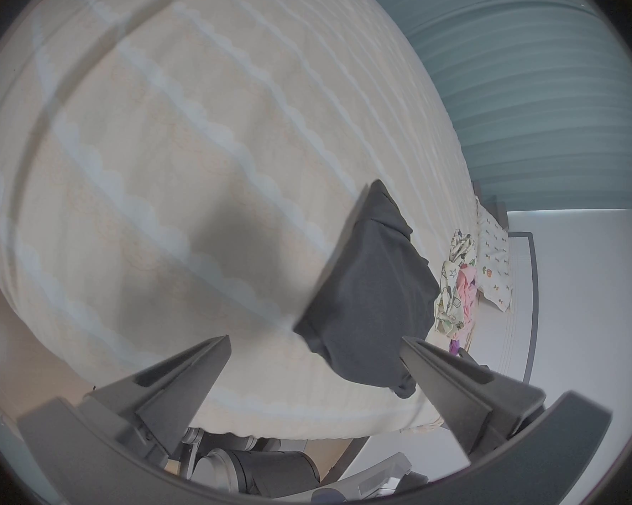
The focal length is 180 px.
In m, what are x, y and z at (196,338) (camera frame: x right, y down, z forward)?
(-0.082, 0.059, 0.105)

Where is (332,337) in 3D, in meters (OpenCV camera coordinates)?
(0.014, 0.075, 0.153)

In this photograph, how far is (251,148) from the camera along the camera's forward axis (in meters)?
0.130

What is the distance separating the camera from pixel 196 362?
0.199 ft

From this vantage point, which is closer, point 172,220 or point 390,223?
point 172,220

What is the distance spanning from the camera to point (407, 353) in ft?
0.265

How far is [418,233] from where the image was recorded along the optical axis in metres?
0.317

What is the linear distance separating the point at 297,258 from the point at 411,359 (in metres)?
0.112

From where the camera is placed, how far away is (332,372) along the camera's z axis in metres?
0.183

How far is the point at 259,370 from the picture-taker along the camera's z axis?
132 mm

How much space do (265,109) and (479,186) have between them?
190.8cm

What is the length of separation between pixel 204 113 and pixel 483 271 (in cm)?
128.9

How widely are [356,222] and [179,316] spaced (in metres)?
0.168

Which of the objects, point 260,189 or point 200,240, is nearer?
point 200,240

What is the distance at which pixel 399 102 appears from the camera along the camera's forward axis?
0.305 metres

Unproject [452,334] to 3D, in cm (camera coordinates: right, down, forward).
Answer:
(35.6, 21.3, 39.1)

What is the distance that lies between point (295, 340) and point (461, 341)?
1076 millimetres

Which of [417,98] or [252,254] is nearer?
[252,254]

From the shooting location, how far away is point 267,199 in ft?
0.458

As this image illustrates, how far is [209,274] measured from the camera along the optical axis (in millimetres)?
113

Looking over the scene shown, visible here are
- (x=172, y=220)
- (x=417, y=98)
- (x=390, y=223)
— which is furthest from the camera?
(x=417, y=98)

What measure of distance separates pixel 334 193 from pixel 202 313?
159 mm

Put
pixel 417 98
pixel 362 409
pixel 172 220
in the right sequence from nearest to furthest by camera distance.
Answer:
pixel 172 220 < pixel 362 409 < pixel 417 98
